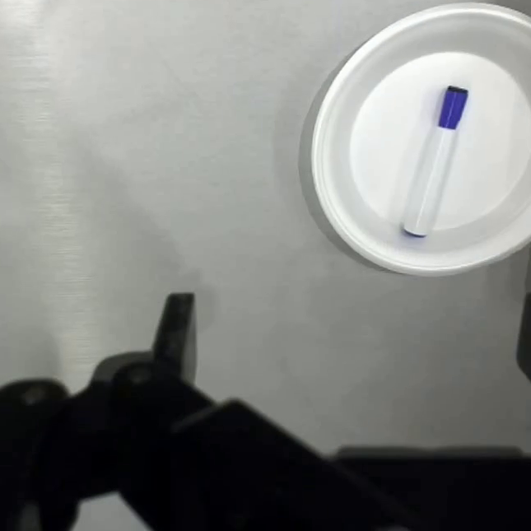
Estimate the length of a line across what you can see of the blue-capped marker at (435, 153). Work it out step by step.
True size: about 13.1 cm
Edge pixels: (414, 236), (453, 85)
Apparent size = sqrt((453 - 414)^2 + (236 - 85)^2) = 156 px
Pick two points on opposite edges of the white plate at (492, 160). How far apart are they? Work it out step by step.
True size: about 22.4 cm
Edge pixels: (419, 275), (471, 3)
Apparent size = sqrt((471 - 419)^2 + (275 - 3)^2) = 277 px
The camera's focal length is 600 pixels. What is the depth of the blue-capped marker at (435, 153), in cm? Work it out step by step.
Distance = focal length * true size / apparent size = 600 * 13.1 / 156 = 50.4 cm
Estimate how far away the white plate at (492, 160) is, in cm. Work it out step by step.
Distance = focal length * true size / apparent size = 600 * 22.4 / 277 = 48.5 cm
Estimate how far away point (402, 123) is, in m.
0.507
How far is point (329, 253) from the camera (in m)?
0.557
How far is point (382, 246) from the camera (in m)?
0.532
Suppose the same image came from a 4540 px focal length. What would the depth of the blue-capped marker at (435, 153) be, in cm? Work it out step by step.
Distance = focal length * true size / apparent size = 4540 * 13.1 / 156 = 381.2 cm
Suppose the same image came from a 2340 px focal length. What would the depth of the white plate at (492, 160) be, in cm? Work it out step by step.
Distance = focal length * true size / apparent size = 2340 * 22.4 / 277 = 189.2 cm
